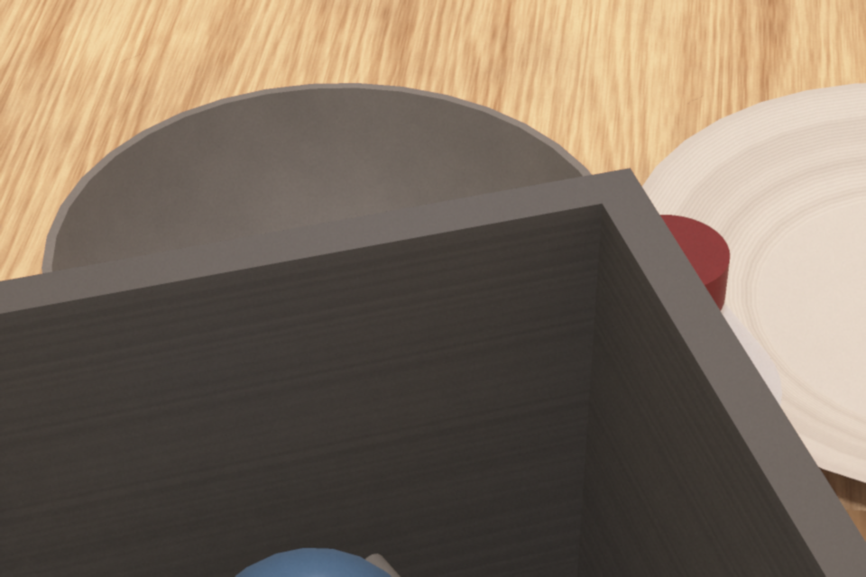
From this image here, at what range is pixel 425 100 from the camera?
28.42 inches

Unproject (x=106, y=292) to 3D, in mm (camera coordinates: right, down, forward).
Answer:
(-60, 1, 399)

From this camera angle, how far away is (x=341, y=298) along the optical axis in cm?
41.6

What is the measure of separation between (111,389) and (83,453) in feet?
0.054

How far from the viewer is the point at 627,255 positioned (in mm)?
412

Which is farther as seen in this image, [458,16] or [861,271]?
[458,16]

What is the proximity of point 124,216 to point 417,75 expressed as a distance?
0.608 ft

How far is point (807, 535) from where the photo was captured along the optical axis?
0.352 meters

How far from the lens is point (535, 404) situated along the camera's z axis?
1.475ft

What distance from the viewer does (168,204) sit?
71.6 cm

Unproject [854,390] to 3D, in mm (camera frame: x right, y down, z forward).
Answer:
(136, 33, 702)

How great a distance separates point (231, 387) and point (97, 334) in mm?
31

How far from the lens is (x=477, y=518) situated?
0.466 m

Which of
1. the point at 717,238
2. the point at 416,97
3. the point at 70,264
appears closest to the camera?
the point at 717,238

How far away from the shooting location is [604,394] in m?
0.442

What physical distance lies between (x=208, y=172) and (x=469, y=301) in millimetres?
310

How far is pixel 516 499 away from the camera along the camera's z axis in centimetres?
46.6

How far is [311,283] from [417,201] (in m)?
0.324

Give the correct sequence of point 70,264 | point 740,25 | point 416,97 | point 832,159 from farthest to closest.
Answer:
point 740,25 → point 832,159 → point 416,97 → point 70,264

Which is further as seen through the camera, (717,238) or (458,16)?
(458,16)

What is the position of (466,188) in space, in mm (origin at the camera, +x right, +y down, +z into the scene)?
(11, -33, 727)

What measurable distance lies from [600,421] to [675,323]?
0.060 meters
